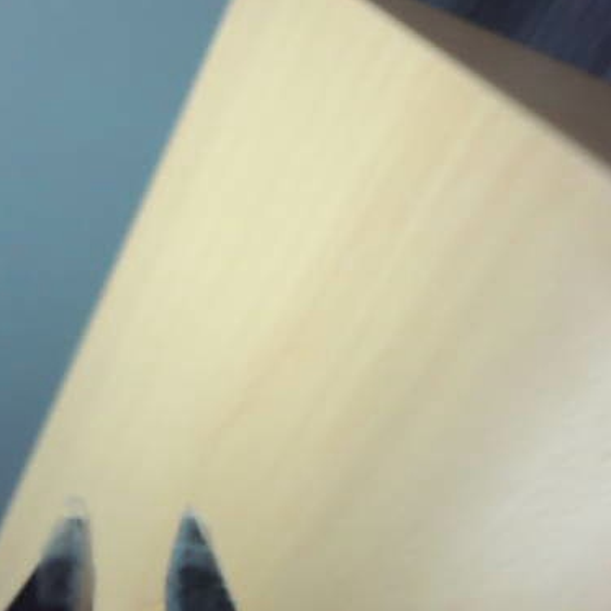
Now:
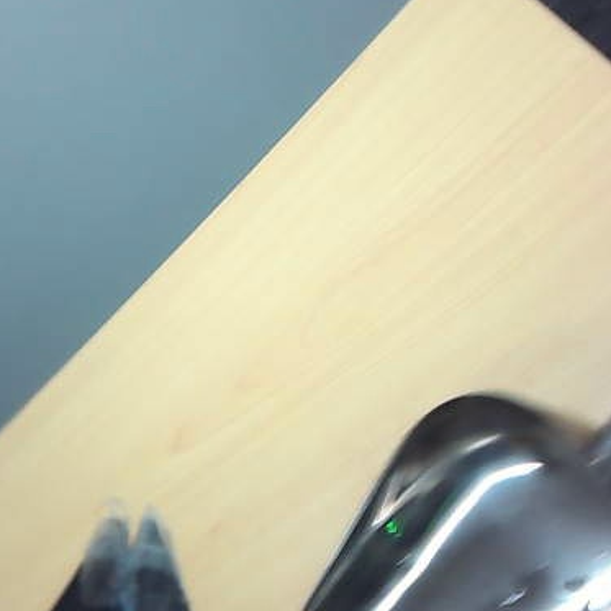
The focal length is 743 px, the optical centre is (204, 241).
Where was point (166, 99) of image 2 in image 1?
[79, 155]
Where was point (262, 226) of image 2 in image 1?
[143, 348]
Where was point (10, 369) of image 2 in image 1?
[23, 470]
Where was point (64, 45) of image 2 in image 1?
out of view
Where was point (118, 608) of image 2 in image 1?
on the gripper
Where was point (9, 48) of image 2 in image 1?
out of view
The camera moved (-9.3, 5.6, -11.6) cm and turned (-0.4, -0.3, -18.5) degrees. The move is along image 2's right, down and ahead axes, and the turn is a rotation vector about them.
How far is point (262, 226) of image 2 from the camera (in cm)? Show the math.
In image 1: (143, 348)
Lens distortion: small
Corrected for the turn = (143, 348) rotated by (0.4, 0.3, 18.5) degrees = (117, 319)
Shift in x = 117 - 262 = -145 px
Pixels from centre = 117 - 204 = -87 px
Depth = (focal length × move right - pixels from centre × move ahead) / shift = (743 × (-9.3) - (-87) × (-11.6)) / (-145) = (-6909.9 - 1009.2) / (-145) = -7919.1 / (-145) = 54.6 cm
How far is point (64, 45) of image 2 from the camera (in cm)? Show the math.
In image 1: out of view, so can't triangulate
Depth ≈ 154.0 cm
